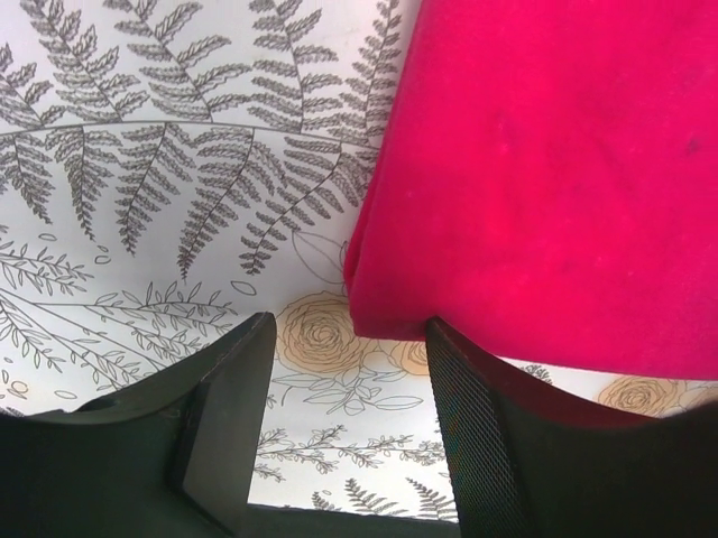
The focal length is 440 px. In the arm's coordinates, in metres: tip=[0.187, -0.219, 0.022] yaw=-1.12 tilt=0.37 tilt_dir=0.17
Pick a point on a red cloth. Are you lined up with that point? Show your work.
Red cloth: at (540, 213)
Where the gripper would land: (343, 306)
Offset right in the picture ≈ 0.063 m
Offset up in the picture ≈ 0.036 m
Picture right, in the arm's axes = (cos(yaw), sin(yaw)) = (cos(-1.12), sin(-1.12)) = (0.436, -0.900)
Picture up, in the arm's axes = (-sin(yaw), cos(yaw)) = (0.900, 0.436)
Move = offset right · picture right + offset up · picture up = 0.063 · (0.436, -0.900) + 0.036 · (0.900, 0.436) = (0.060, -0.041) m
Goal = tip + move = (0.187, -0.219) + (0.060, -0.041) = (0.247, -0.260) m
Distance to move = √(0.060² + (-0.041)²) = 0.073 m
Lined up (within 0.02 m)? 0.073 ≥ 0.02, so no
